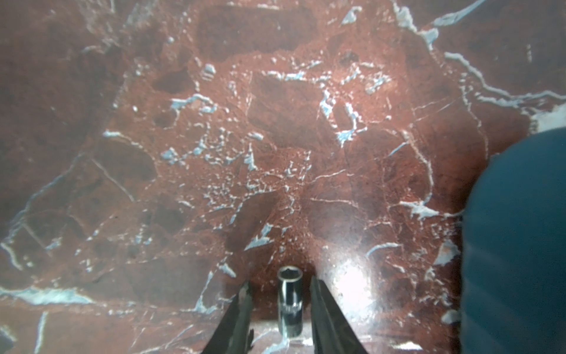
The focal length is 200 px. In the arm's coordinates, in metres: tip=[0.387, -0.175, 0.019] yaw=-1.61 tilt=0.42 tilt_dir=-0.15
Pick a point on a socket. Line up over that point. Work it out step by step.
Socket: pixel (289, 300)
Spot straight below the gripper: (282, 288)
Gap right in the picture ≈ 0.002 m
Gap up in the picture ≈ -0.001 m
Picture right, in the arm's axes = (cos(yaw), sin(yaw)) = (cos(-1.61), sin(-1.61)) = (-0.039, -0.999)
Picture up, in the arm's axes = (-sin(yaw), cos(yaw)) = (0.999, -0.039)
Move = gap right · picture right + gap up · picture up = 0.002 · (-0.039, -0.999) + (-0.001) · (0.999, -0.039) = (-0.001, -0.002) m
Target = tip + move = (0.387, -0.175) + (-0.001, -0.002) = (0.386, -0.177) m
Length of the move = √((-0.001)² + (-0.002)²) = 0.002 m
Lined up before the move (within 0.02 m)? 0.002 < 0.02, so yes
